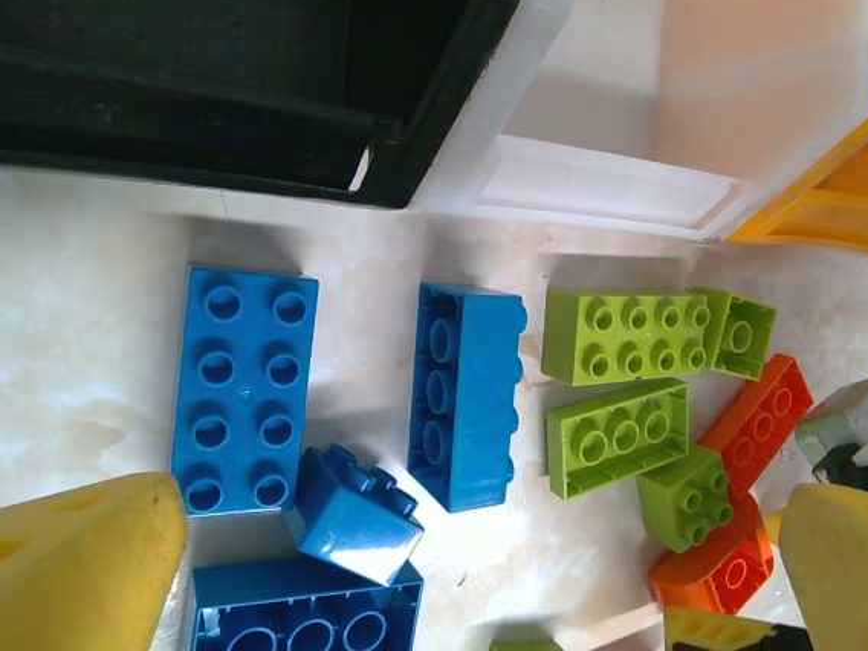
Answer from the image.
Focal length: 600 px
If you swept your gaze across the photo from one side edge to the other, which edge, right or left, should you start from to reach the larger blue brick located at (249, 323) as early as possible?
left
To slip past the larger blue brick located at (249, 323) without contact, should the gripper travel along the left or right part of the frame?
right
